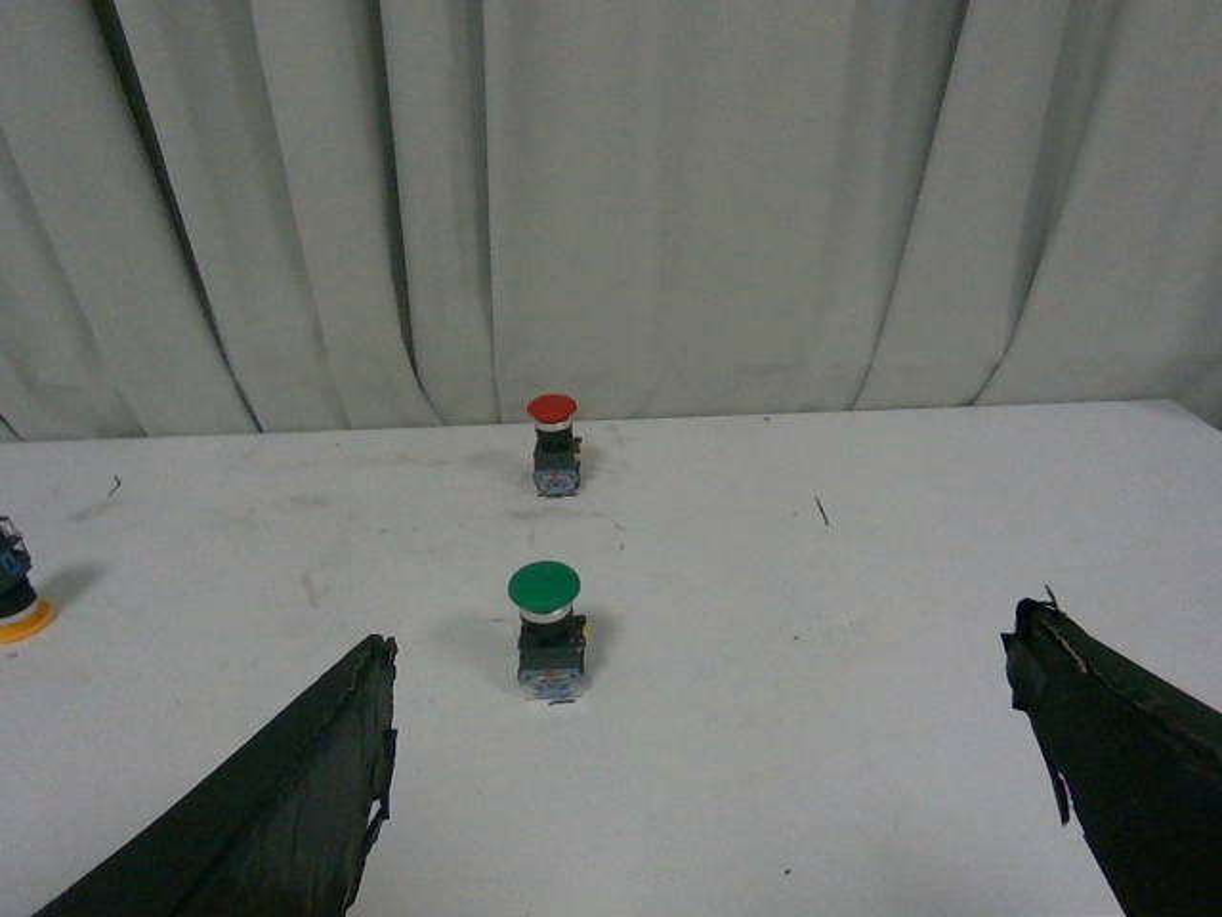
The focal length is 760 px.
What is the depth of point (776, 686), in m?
0.434
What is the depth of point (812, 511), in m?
0.584
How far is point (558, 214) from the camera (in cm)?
58.8
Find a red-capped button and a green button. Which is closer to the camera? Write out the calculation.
Red-capped button: pixel (548, 409), depth: about 58.2 cm
Green button: pixel (545, 587), depth: about 39.6 cm
Depths: 39.6 < 58.2
Closer to the camera: green button
